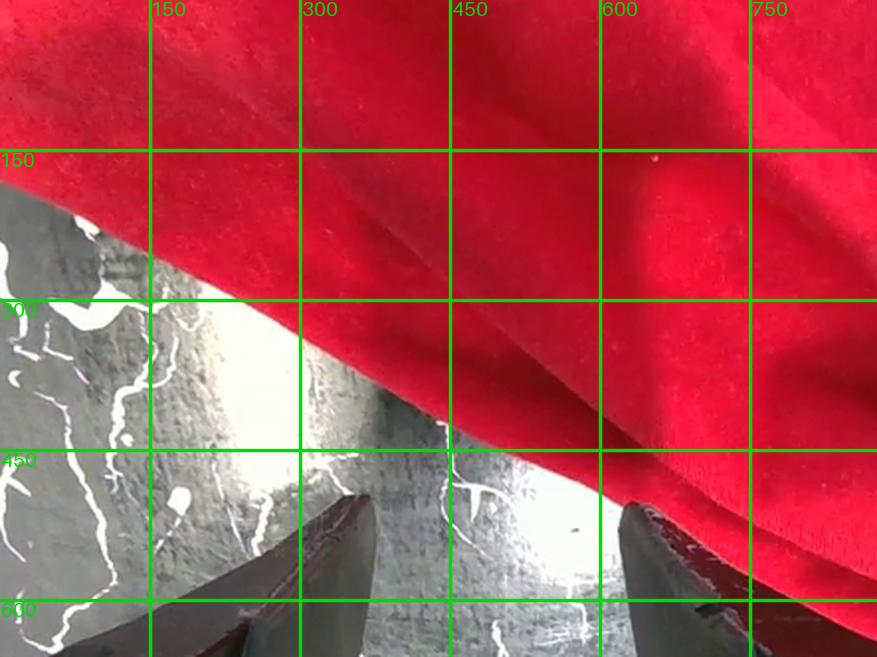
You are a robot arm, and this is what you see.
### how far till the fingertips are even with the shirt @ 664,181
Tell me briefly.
55mm in the pointing direction.

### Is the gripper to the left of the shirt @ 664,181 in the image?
Yes.

